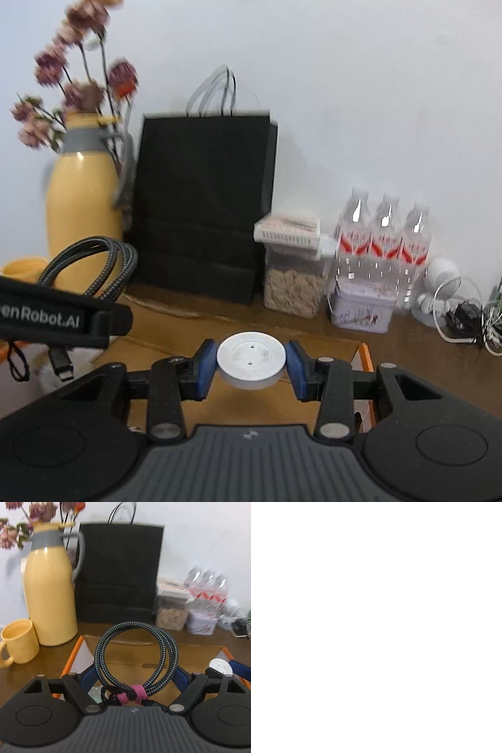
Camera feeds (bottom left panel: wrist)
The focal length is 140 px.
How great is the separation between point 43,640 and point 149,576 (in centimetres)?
34.8

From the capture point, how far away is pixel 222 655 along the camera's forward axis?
10.96 inches

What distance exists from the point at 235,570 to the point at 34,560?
2.326ft

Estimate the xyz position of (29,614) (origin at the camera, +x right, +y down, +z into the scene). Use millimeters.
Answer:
(-253, -35, 318)

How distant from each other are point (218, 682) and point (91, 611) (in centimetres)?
43.4

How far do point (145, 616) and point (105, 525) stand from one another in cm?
31.3

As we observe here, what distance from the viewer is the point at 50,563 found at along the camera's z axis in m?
0.271

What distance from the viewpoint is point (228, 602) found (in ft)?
1.606

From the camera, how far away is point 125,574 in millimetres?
405

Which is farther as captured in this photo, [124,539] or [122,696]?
[124,539]

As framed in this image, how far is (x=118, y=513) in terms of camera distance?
389 millimetres

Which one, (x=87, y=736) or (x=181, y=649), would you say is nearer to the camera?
(x=87, y=736)

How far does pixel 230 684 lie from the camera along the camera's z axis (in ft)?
0.243

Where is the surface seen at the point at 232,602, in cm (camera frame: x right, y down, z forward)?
(44.6, -11.1, 48.0)

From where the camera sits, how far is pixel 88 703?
0.063 meters

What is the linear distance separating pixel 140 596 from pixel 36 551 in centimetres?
32.2

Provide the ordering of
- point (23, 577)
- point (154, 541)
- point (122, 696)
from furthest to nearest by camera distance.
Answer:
point (154, 541)
point (23, 577)
point (122, 696)

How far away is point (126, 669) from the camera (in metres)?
0.308

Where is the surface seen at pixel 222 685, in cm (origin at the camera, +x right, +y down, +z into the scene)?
(6.1, 3.7, 7.1)

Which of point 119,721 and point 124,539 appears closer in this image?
point 119,721

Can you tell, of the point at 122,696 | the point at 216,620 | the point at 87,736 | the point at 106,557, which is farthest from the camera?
the point at 216,620

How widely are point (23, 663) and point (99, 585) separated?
312mm

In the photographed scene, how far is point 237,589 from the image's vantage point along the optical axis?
0.489 meters
